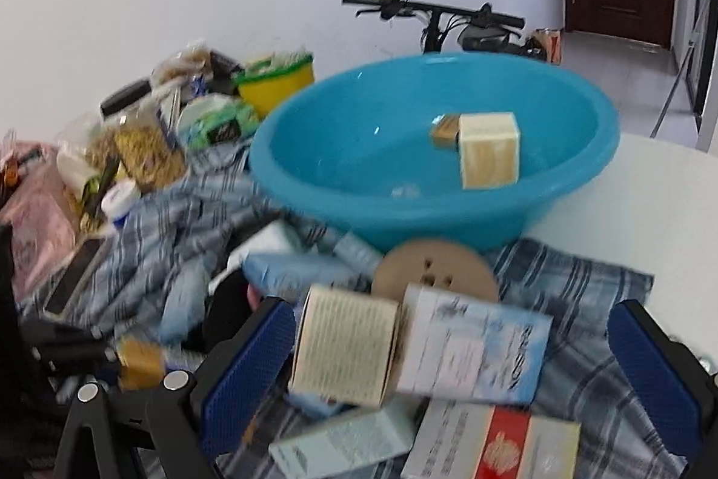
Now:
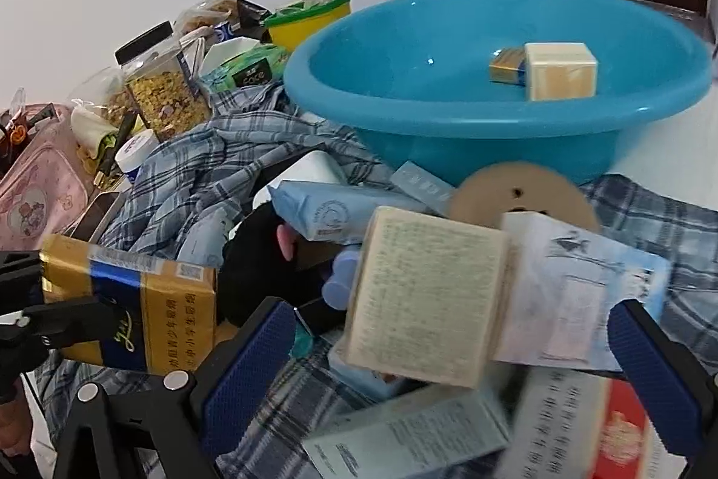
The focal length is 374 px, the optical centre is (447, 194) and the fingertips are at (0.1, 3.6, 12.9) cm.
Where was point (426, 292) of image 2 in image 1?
[342, 343]
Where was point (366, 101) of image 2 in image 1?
[310, 195]
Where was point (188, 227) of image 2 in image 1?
[173, 277]
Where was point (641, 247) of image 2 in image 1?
[538, 303]
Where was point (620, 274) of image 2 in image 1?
[499, 331]
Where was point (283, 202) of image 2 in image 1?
[251, 271]
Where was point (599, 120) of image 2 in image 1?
[498, 210]
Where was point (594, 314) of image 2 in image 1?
[477, 360]
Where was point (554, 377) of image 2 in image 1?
[447, 404]
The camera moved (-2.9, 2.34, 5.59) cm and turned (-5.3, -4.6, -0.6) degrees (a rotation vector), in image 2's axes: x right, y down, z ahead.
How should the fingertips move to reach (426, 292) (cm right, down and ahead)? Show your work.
In image 1: (342, 343)
Lens distortion: too large to triangulate
Estimated depth ≈ 10.7 cm
Right of the camera = (x - centre x) · depth / focal length = (426 - 447) · 10.7 / 374 = -0.6 cm
Down from the camera = (y - centre y) · depth / focal length = (292 - 194) · 10.7 / 374 = 2.8 cm
From the fingertips = (right, down, depth) - fingertips = (-0.6, 2.8, 10.7) - (0.1, 3.6, 12.9) = (-0.7, -0.8, -2.2) cm
Between the fingers? maybe
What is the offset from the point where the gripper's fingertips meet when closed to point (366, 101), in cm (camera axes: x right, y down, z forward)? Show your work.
In image 1: (310, 195)
Lens distortion: small
With the camera's turn undone = (310, 195) rotated by (5.3, 4.6, 0.6) degrees = (343, 159)
Parallax in y = 159 - 101 = 58 px
Pixels from centre = 159 - 194 = -35 px
Depth = (focal length · move down - pixels from centre · move ahead) / parallax = (374 · 2.34 - (-35) · 5.59) / 58 = (875.16 - (-195.65)) / 58 = 1070.81 / 58 = 18.5 cm
Right of the camera ≈ -4.2 cm
Down from the camera ≈ -4.7 cm
From the fingertips = (right, down, depth) - fingertips = (-4.2, -4.7, 18.5) - (0.1, 3.6, 12.9) = (-4.3, -8.3, 5.6) cm
Between the fingers? no
